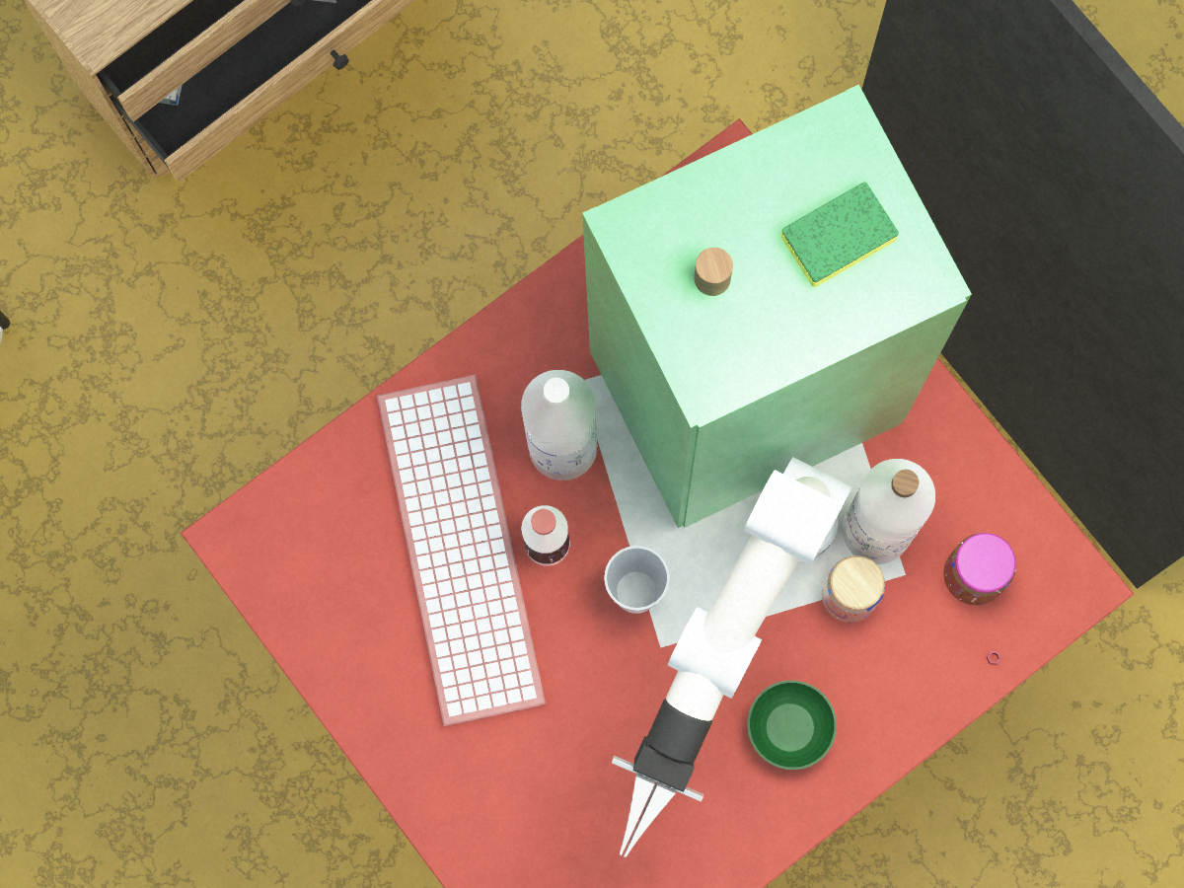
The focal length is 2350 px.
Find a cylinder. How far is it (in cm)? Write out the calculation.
Pixel: (713, 271)
Opposite edges: (713, 248), (713, 295)
Apparent size = 295 − 248 = 47 px
Actual size ≈ 5.0 cm
Distance from the camera = focal length × actual size ÷ apparent size = 2350 × 5.0 ÷ 47 = 250.0 cm
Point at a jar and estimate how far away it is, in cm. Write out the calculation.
Pixel: (852, 589)
Opposite edges: (838, 618), (868, 558)
Apparent size = √((868 − 838)² + (618 − 558)²) = 67 px
Actual size ≈ 8.6 cm
Distance from the camera = focal length × actual size ÷ apparent size = 2350 × 8.6 ÷ 67 = 301.6 cm
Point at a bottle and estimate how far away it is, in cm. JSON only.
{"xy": [546, 535], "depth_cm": 284.5}
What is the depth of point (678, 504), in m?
2.858
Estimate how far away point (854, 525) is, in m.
2.857
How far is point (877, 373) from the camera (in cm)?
260.0
